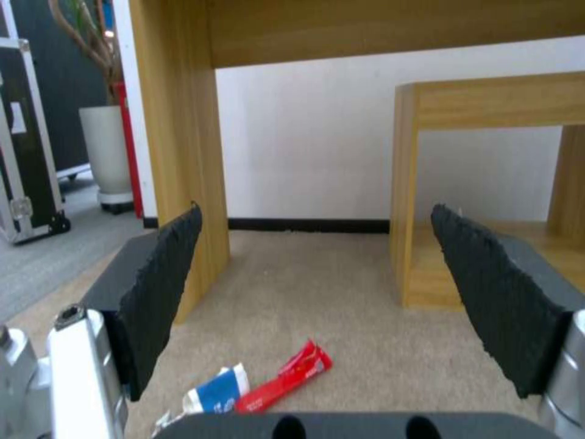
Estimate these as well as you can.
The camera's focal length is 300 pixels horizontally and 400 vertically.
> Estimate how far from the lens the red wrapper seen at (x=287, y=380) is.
613 mm
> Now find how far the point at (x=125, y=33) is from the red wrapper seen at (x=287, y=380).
1342 mm
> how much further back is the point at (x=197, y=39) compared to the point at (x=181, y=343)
124 mm
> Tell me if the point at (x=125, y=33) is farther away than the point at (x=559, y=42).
yes
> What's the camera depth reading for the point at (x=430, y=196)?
1214 mm
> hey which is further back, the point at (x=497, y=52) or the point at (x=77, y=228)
the point at (x=77, y=228)
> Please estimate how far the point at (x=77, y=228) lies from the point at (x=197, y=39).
1177 mm
